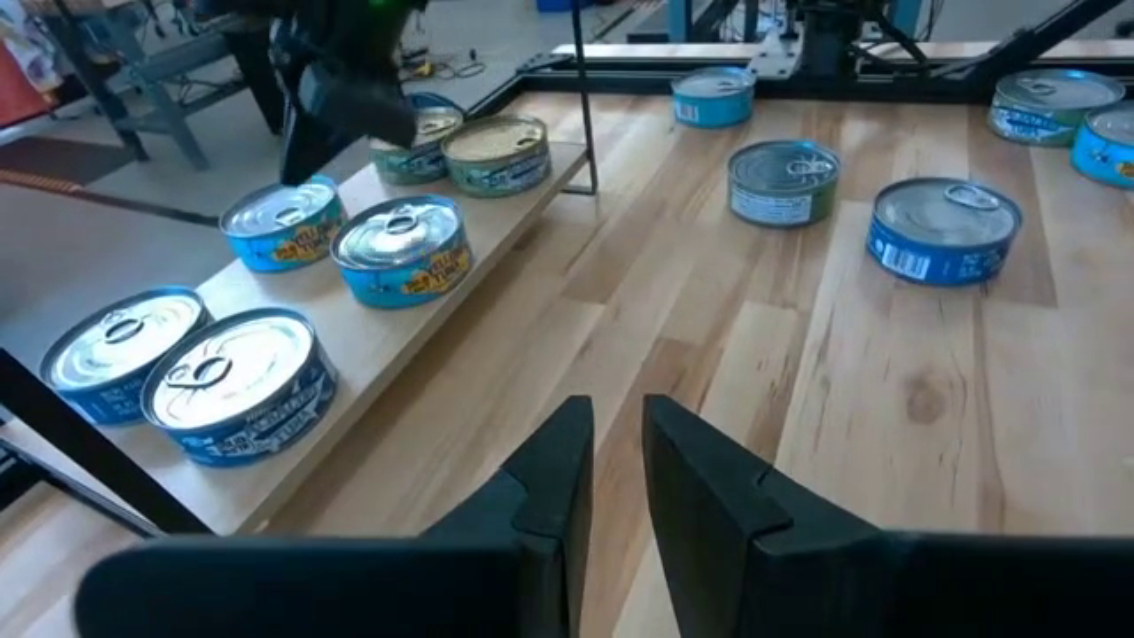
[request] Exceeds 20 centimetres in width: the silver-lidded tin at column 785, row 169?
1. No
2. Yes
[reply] 1
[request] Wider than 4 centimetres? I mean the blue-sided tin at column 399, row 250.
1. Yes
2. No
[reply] 1
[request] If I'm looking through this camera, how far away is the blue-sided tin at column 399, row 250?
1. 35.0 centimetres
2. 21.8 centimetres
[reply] 1
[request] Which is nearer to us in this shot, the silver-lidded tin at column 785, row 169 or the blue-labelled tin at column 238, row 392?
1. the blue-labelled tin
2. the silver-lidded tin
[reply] 1
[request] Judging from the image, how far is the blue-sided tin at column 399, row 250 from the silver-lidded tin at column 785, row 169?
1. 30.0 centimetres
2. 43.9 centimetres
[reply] 1
